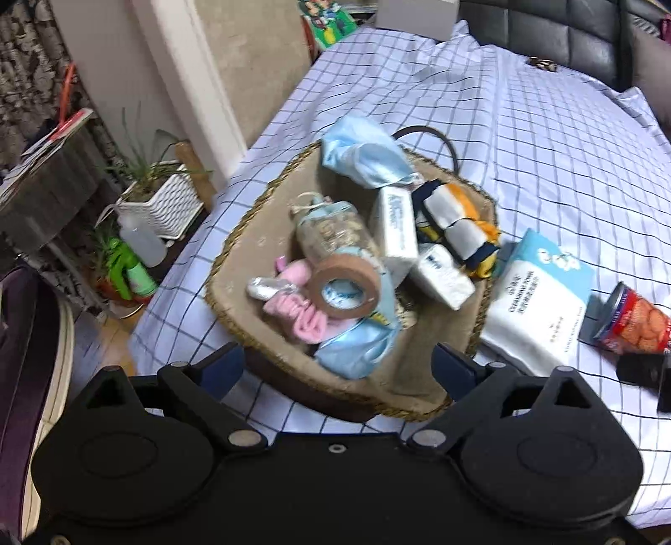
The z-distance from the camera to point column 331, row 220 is 23 centimetres.
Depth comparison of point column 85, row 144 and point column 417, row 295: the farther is point column 85, row 144.
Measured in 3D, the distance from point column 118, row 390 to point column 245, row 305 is 14 centimetres.
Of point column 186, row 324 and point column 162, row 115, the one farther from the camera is point column 162, row 115.
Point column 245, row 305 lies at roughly 21 centimetres from the camera.
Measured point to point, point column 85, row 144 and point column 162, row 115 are 26 centimetres apart.
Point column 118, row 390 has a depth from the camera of 7 centimetres.
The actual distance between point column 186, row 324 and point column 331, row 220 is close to 17 centimetres.
